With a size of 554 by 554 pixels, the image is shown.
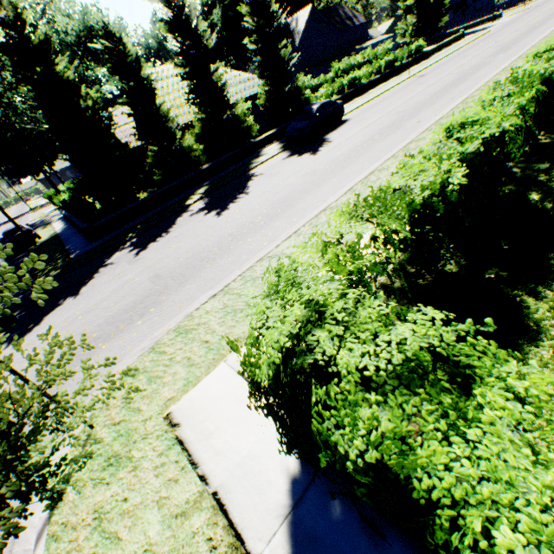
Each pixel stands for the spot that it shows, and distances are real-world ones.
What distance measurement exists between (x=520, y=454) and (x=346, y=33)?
66.5 m

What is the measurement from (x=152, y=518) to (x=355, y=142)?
1521 centimetres

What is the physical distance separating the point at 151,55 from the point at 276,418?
85.3 metres

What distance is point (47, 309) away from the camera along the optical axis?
978cm

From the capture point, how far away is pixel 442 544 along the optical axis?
2162 mm

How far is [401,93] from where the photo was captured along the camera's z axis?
20.5 m

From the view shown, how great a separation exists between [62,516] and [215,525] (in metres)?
2.27

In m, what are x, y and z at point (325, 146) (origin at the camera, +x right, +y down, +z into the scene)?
(2.64, -7.15, 15.20)

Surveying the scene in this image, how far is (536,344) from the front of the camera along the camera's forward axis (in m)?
3.38

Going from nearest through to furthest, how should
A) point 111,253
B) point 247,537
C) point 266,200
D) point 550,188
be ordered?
point 247,537 < point 550,188 < point 266,200 < point 111,253

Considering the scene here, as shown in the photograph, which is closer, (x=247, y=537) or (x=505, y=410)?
(x=505, y=410)

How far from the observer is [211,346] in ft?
17.2

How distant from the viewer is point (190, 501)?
3240 mm

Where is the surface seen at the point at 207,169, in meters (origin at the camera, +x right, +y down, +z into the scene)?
(-4.65, -7.19, 18.48)

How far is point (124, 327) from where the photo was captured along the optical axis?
7.05 meters

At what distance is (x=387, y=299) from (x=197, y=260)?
20.6 ft

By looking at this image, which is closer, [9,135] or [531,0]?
[9,135]

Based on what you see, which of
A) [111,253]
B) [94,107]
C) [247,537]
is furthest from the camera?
[94,107]

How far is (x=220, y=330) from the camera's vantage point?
18.2 feet

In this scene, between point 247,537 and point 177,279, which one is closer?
point 247,537

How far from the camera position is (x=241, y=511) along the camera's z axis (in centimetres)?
300

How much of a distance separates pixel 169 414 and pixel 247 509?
1.94 m

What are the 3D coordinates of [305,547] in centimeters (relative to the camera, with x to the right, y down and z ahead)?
(27, 254, 260)
